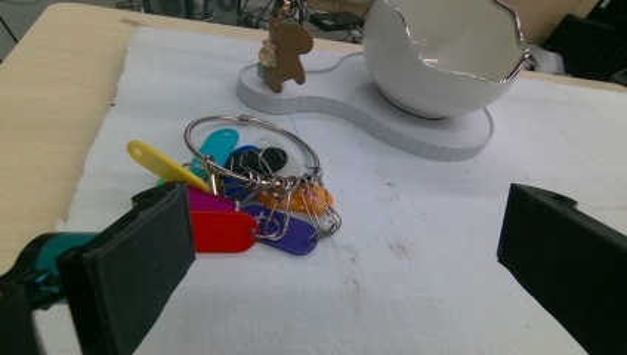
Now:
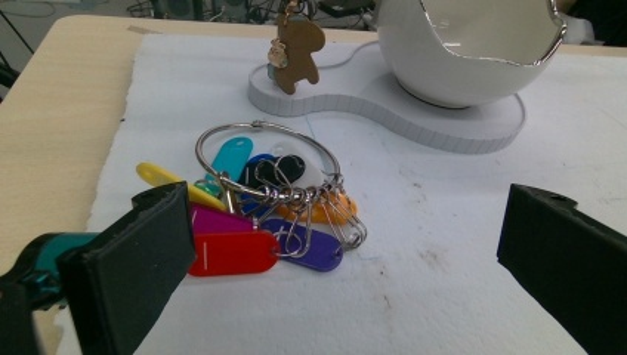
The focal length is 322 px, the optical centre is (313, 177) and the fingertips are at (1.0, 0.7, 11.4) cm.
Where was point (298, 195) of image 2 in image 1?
[279, 183]
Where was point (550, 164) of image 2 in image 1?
[513, 176]
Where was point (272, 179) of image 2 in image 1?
[256, 168]
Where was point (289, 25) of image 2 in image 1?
[280, 28]
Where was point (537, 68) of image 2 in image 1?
[503, 86]
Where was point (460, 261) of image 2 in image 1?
[426, 254]
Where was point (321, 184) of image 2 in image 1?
[302, 175]
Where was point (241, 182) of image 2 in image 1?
[226, 167]
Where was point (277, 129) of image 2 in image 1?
[262, 124]
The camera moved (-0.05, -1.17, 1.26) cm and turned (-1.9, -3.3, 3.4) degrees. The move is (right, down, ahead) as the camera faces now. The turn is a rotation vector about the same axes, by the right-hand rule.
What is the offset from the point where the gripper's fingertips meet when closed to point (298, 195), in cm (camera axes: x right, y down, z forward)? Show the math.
Match in image 1: (279, 183)
Lens distortion: small
Without the rotation = (279, 183) rotated by (1.9, 3.3, -3.4) degrees = (298, 174)
Parallax in y = 174 − 195 = -21 px
Pixels from centre = 174 − 177 = -3 px
Depth = (focal length × move down − pixels from centre × move ahead) ÷ parallax = (322 × (-1.17) − (-3) × 1.26) ÷ (-21) = (-376.74 − (-3.78)) ÷ (-21) = -372.96 ÷ (-21) = 17.8 cm
Right of the camera = (x − centre x) × depth ÷ focal length = (298 − 313) × 17.8 ÷ 322 = -0.8 cm
Down from the camera = (y − centre y) × depth ÷ focal length = (195 − 177) × 17.8 ÷ 322 = 1.0 cm
Offset = (right, down, depth) − fingertips = (-0.8, 1.0, 17.8) − (1.0, 0.7, 11.4) = (-1.8, 0.3, 6.4) cm
Between the fingers? no
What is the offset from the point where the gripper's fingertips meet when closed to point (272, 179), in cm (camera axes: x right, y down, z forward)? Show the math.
Match in image 1: (256, 168)
Lens distortion: small
Without the rotation = (256, 168) rotated by (1.9, 3.3, -3.4) degrees = (274, 160)
Parallax in y = 160 − 179 = -19 px
Pixels from centre = 160 − 177 = -17 px
Depth = (focal length × move down − pixels from centre × move ahead) ÷ parallax = (322 × (-1.17) − (-17) × 1.26) ÷ (-19) = (-376.74 − (-21.42)) ÷ (-19) = -355.32 ÷ (-19) = 18.7 cm
Right of the camera = (x − centre x) × depth ÷ focal length = (272 − 313) × 18.7 ÷ 322 = -2.4 cm
Down from the camera = (y − centre y) × depth ÷ focal length = (179 − 177) × 18.7 ÷ 322 = 0.1 cm
Offset = (right, down, depth) − fingertips = (-2.4, 0.1, 18.7) − (1.0, 0.7, 11.4) = (-3.4, -0.6, 7.3) cm
Between the fingers? no
